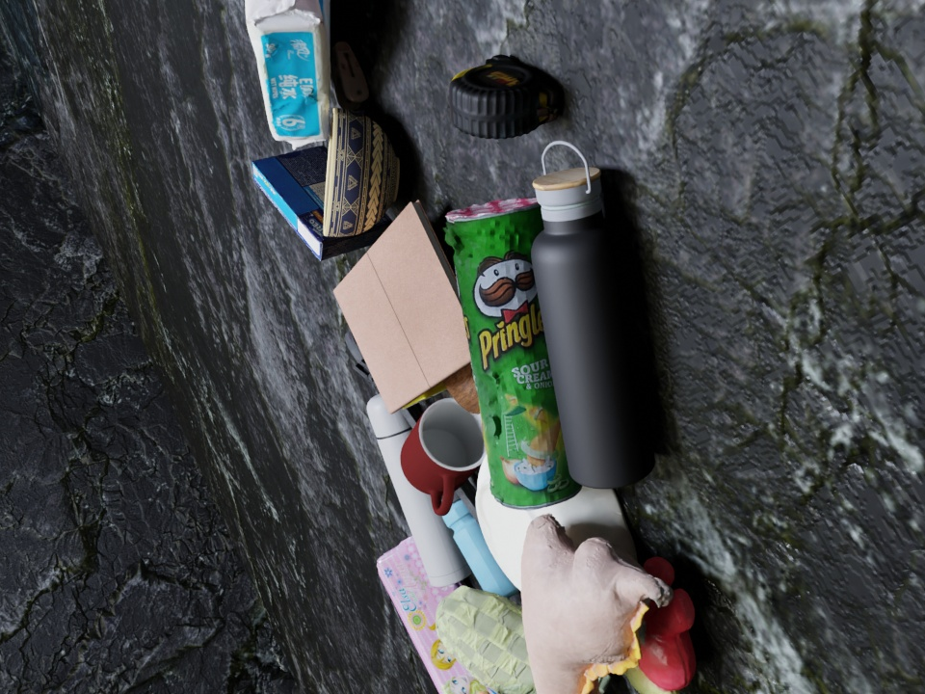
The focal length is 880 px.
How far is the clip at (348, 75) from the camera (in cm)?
79.8
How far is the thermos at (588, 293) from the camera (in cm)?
58.4
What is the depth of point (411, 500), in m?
0.963
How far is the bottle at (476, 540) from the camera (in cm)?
91.8
